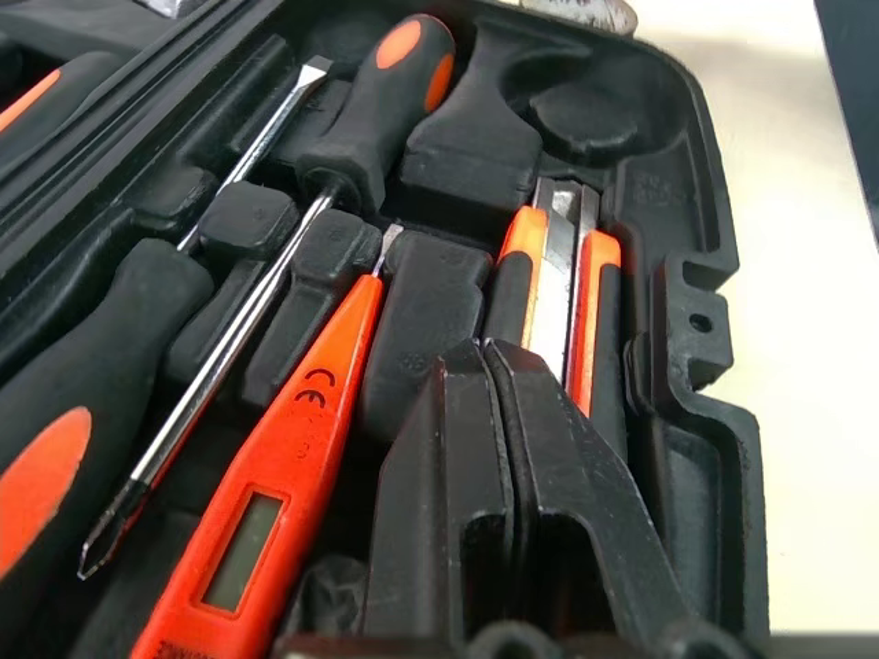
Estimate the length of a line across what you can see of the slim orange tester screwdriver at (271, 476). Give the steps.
Actual span ≈ 1.7 cm
Endpoints: (233, 457), (326, 505)
Apparent span = √((326 - 233)² + (505 - 457)²) = 105 px
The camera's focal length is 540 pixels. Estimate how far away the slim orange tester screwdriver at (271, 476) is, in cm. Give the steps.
Distance from the camera = focal length × actual span / apparent span = 540 × 1.7 / 105 = 8.7 cm
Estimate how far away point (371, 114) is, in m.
0.143
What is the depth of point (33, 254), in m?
0.102
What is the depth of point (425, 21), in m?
0.169
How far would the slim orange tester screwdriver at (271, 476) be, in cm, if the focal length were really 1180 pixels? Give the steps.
Distance from the camera = focal length × actual span / apparent span = 1180 × 1.7 / 105 = 19.1 cm
